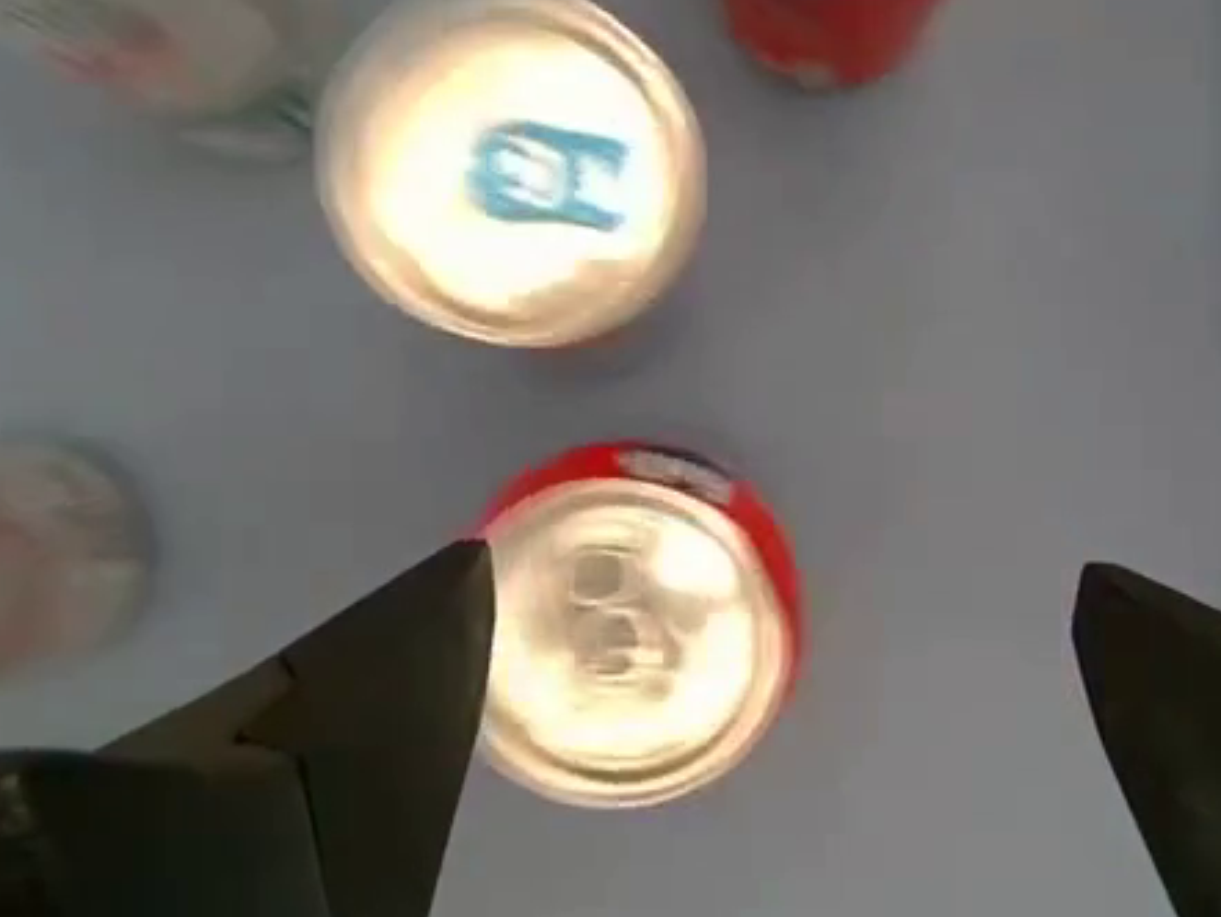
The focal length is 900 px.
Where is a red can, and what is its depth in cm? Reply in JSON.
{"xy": [827, 6], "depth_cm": 21.3}
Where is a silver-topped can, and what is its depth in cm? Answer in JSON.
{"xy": [506, 139], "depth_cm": 13.5}
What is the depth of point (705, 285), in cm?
27.3
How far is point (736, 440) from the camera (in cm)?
27.8
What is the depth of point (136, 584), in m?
0.27
